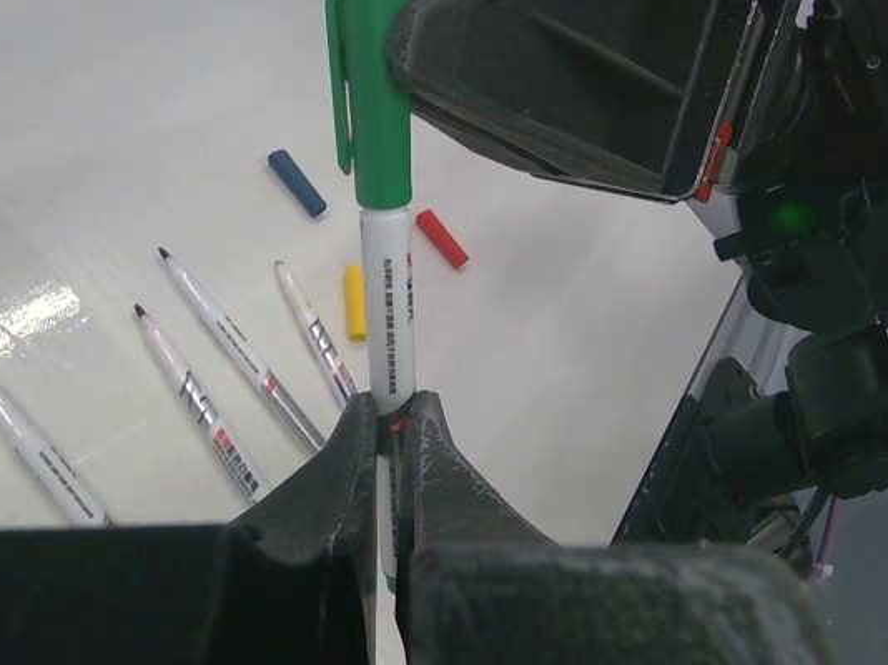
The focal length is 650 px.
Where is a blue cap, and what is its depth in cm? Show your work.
Location: (280, 160)
Edge pixels: (273, 152), (321, 213)
Apparent size = √((321 - 273)² + (213 - 152)²) = 78 px
Physical size ≈ 4.4 cm
Depth = focal length × physical size / apparent size = 650 × 4.4 / 78 = 36.7 cm
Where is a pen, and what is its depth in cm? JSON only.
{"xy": [29, 441], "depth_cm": 23.7}
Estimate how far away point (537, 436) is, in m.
0.39
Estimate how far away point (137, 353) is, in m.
0.28
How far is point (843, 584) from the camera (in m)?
0.50
